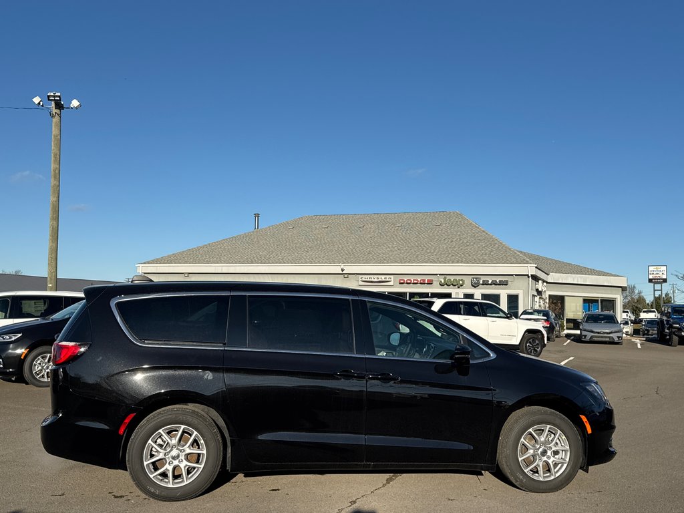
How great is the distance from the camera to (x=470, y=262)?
110 ft

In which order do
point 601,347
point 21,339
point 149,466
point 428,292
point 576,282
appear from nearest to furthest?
point 149,466 → point 21,339 → point 601,347 → point 428,292 → point 576,282

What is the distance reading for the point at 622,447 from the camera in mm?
7219

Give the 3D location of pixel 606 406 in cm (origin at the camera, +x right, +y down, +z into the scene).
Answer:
(236, 134, 570)

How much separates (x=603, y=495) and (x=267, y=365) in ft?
10.1

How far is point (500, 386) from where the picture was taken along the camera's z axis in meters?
5.43

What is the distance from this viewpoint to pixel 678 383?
13.6m

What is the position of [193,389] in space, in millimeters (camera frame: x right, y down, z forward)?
(-1199, 1070, 5137)

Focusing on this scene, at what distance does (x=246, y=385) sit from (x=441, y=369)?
5.37ft

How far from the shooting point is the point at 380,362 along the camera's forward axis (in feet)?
17.5

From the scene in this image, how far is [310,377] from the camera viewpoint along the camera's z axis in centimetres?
522

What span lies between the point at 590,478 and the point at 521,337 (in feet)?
47.5

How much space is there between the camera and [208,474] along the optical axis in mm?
5156

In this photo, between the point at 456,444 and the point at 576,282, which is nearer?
the point at 456,444

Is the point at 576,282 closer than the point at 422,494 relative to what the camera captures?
No

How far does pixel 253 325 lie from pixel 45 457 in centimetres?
281

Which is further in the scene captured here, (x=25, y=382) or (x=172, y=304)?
(x=25, y=382)

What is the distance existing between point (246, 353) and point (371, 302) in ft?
3.87

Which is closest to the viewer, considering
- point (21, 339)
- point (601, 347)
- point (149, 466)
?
point (149, 466)

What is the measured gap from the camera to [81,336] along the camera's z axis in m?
5.30

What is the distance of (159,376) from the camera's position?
5.14m

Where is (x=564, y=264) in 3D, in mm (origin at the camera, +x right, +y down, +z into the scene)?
(17234, 594, 49250)

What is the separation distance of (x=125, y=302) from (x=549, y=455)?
3.89 m
